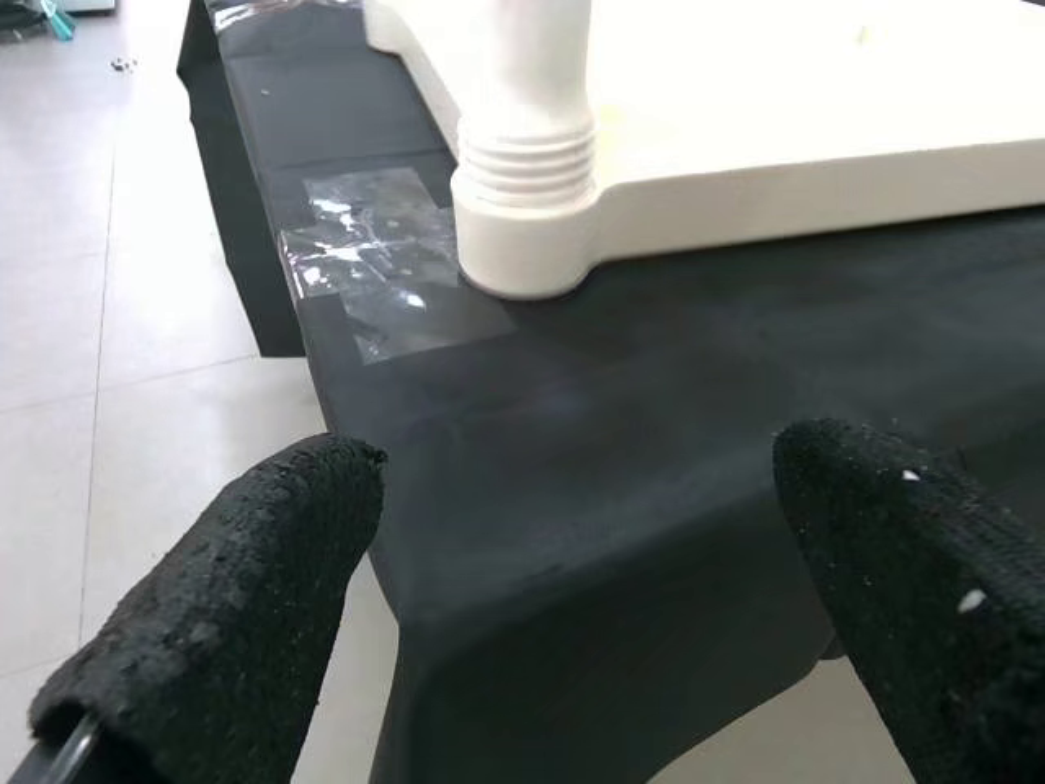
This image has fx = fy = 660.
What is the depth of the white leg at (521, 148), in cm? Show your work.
Actual span: about 4.4 cm
Opposite edges: (459, 148), (593, 148)
Span in pixels = 593 - 459 = 134 px
Depth = focal length * actual span / span in pixels = 660 * 4.4 / 134 = 21.7 cm
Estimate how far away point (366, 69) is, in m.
0.416
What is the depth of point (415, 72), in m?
0.381
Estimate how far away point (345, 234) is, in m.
0.263
